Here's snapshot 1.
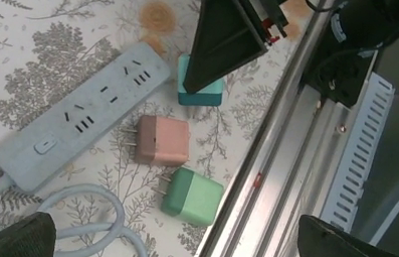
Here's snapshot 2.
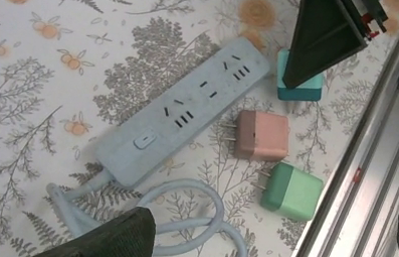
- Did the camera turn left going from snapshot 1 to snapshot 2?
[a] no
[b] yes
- [b] yes
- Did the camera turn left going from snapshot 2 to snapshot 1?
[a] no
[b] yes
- [a] no
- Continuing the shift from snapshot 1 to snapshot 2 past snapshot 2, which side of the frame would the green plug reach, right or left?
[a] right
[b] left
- [a] right
